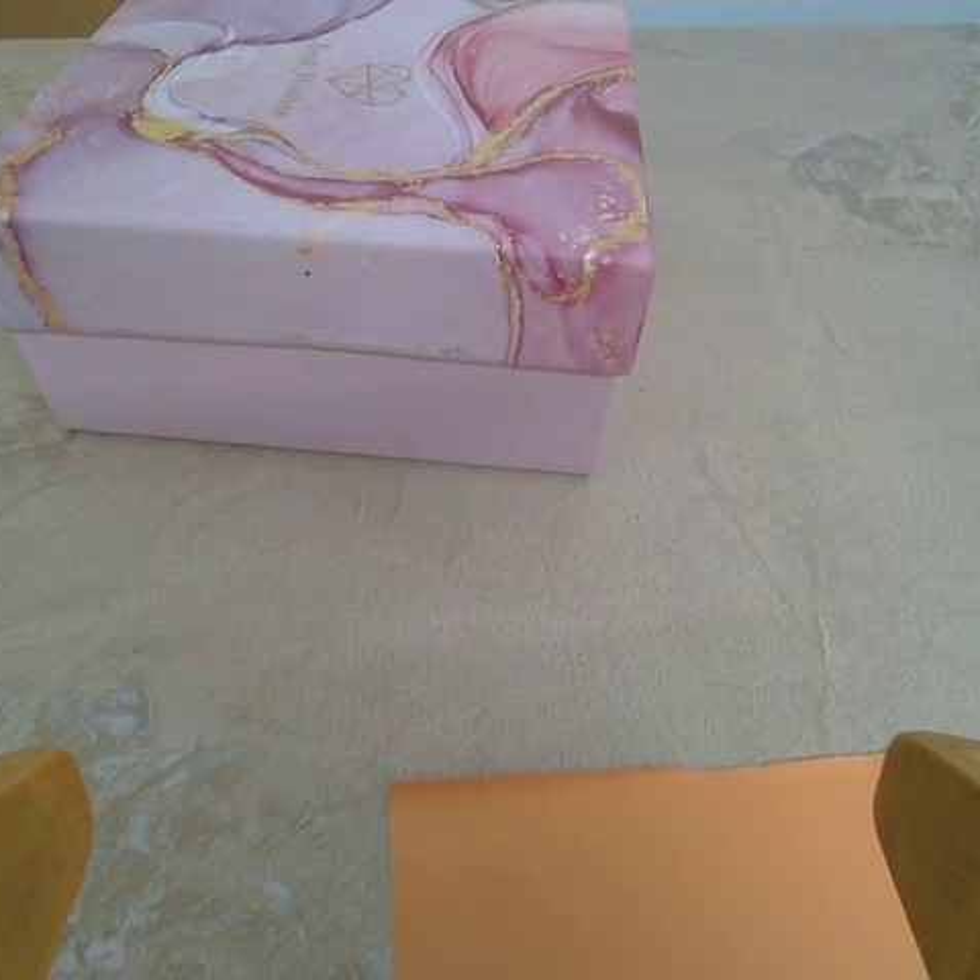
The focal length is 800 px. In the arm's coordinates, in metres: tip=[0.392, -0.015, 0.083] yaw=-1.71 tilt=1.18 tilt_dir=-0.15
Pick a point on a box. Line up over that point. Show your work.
Box: pixel (341, 225)
Spot straight below the gripper: (461, 917)
Gap right in the image ≈ -0.028 m
Gap up in the image ≈ 0.111 m
Image right, in the arm's axes = (cos(yaw), sin(yaw)) = (cos(-1.71), sin(-1.71)) = (-0.139, -0.990)
Image up, in the arm's axes = (-sin(yaw), cos(yaw)) = (0.990, -0.139)
Move = gap right × image right + gap up × image up = -0.028 × (-0.139, -0.990) + 0.111 × (0.990, -0.139) = (0.114, 0.012) m
Target = tip + move = (0.392, -0.015) + (0.114, 0.012) = (0.506, -0.003) m
Length of the move = √(0.114² + 0.012²) = 0.115 m
Lined up already (within 0.02 m)? 0.115 ≥ 0.02, so no
